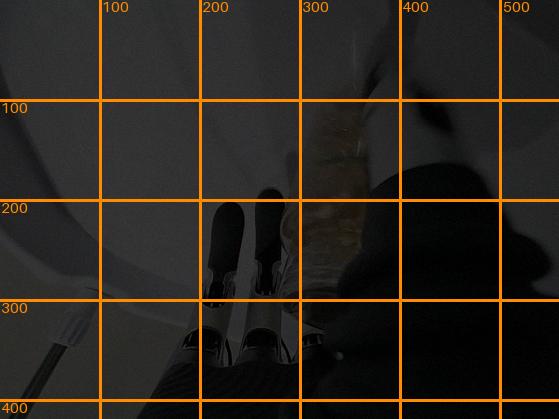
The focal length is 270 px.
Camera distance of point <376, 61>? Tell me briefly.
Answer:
Looks like 10.4 cm.
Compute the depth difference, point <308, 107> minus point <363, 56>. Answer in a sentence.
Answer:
Point <308, 107> is farther by 2.4 cm.
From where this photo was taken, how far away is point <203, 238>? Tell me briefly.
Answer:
Approximately 25.4 cm.
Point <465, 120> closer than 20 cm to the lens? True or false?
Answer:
true
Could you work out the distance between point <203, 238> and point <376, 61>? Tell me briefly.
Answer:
Looks like 20.6 cm.
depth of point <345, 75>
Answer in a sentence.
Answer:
The depth is 11.1 cm.
